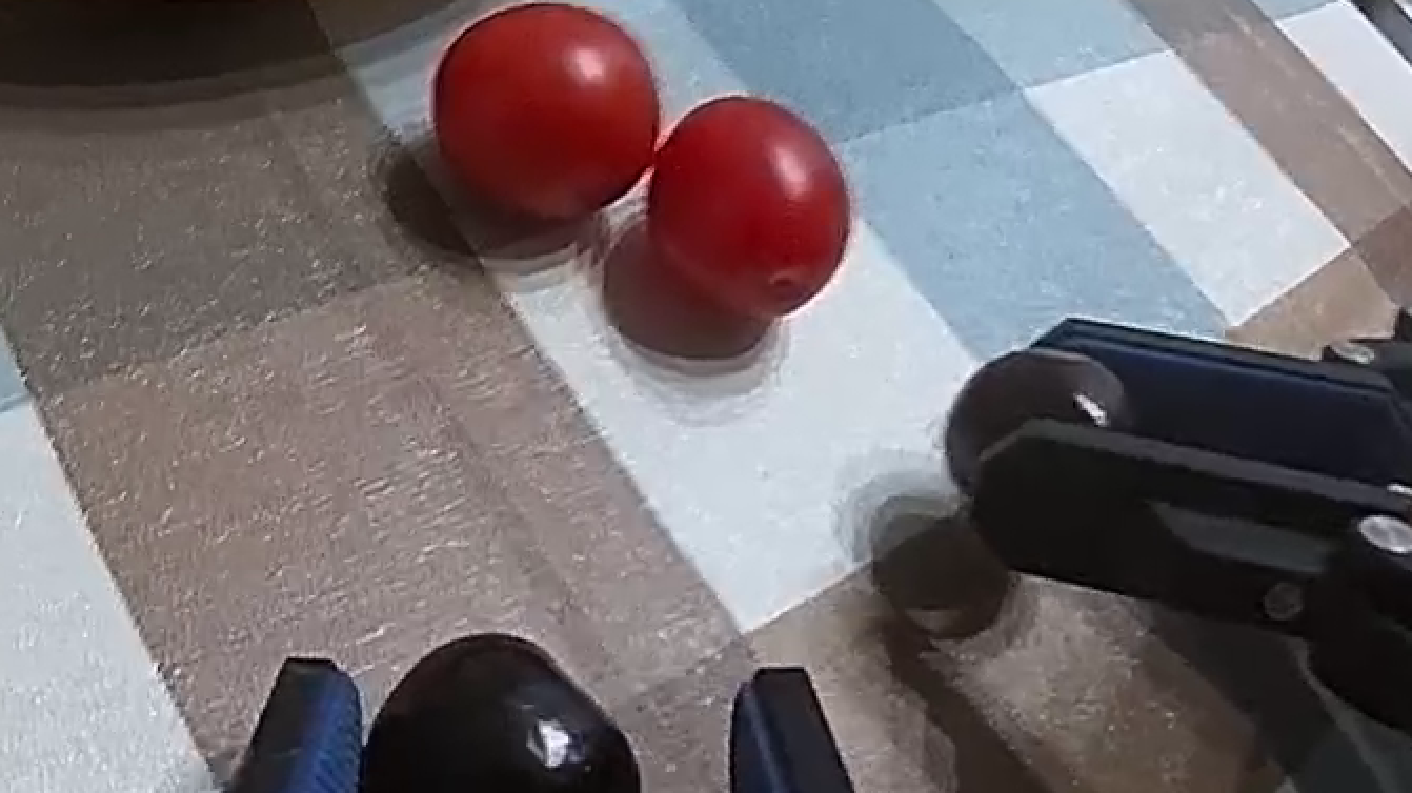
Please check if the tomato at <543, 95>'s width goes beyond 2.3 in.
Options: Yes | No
No
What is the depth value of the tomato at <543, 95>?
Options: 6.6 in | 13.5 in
6.6 in
